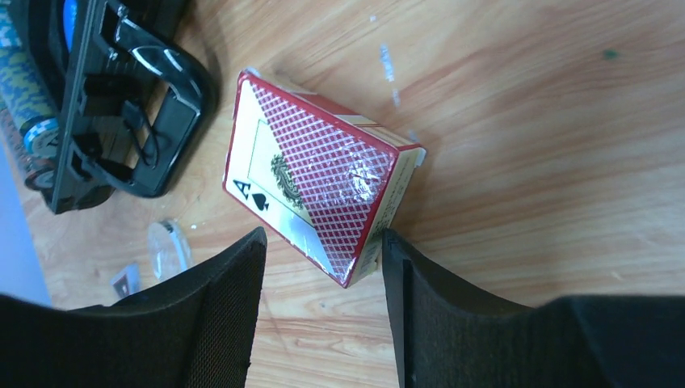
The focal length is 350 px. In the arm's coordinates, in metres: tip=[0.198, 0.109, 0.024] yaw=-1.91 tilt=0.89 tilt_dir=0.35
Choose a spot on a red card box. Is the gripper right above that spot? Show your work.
Red card box: pixel (319, 193)
Going straight down, the gripper lands at: (325, 237)
Gap right in the picture ≈ -0.001 m
Gap up in the picture ≈ 0.020 m
Picture right, in the arm's axes = (cos(yaw), sin(yaw)) = (cos(-1.91), sin(-1.91)) = (-0.333, -0.943)
Picture up, in the arm's axes = (-sin(yaw), cos(yaw)) = (0.943, -0.333)
Move = gap right × picture right + gap up × picture up = -0.001 × (-0.333, -0.943) + 0.020 × (0.943, -0.333) = (0.019, -0.006) m
New position = tip + move = (0.198, 0.109) + (0.019, -0.006) = (0.217, 0.103) m
Length of the move = √(0.019² + (-0.006)²) = 0.01992 m
Lined up (within 0.02 m)? 0.01992 < 0.02, so yes
